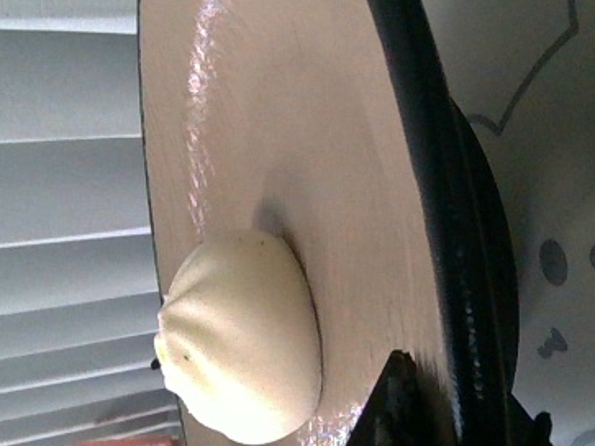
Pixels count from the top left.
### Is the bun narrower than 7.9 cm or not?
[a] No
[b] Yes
b

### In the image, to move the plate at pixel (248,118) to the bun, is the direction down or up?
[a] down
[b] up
a

